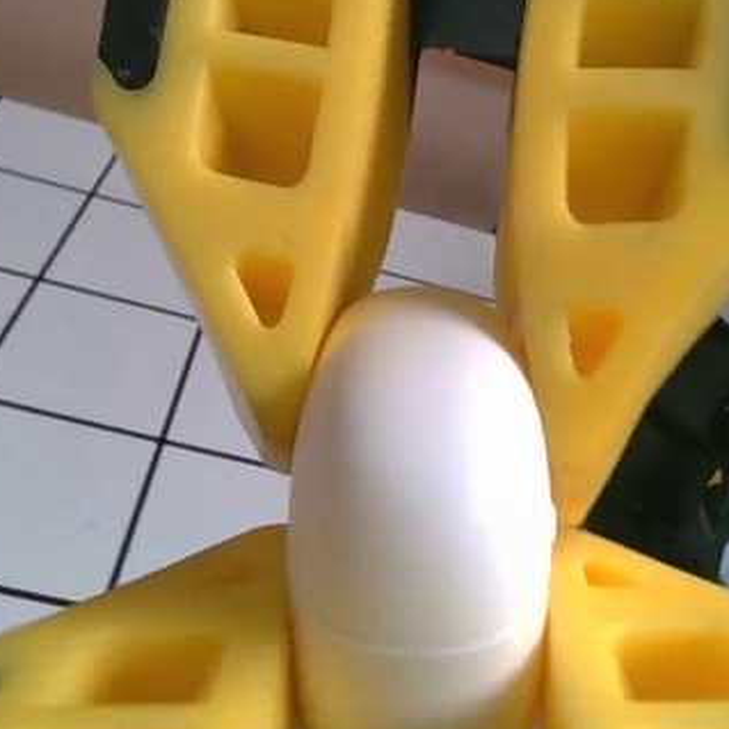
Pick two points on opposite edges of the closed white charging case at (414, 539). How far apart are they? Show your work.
True span ~ 2.1 cm
Opposite edges: (286, 539), (554, 539)
Apparent span = 554 - 286 = 268 px
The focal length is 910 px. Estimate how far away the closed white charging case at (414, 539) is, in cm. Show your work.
Distance from the camera = focal length * true span / apparent span = 910 * 2.1 / 268 = 7.1 cm
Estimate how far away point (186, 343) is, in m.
0.53
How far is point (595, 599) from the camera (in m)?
0.07
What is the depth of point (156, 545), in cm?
41.5
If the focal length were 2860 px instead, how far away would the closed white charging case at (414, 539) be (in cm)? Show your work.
Distance from the camera = focal length * true span / apparent span = 2860 * 2.1 / 268 = 22.4 cm
